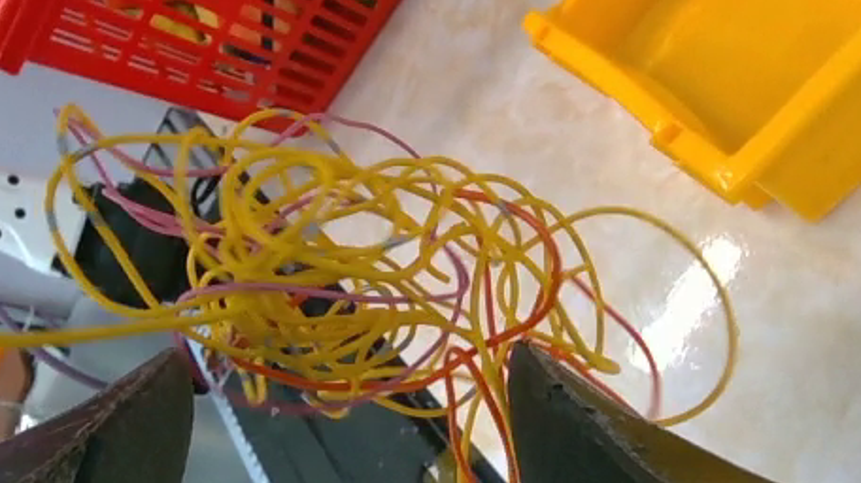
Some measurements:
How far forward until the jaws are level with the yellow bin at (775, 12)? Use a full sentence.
The axial distance from the jaws to the yellow bin at (775, 12) is 21.5 cm.
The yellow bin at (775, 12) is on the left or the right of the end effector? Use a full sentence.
Measured against the claw, the yellow bin at (775, 12) lies right.
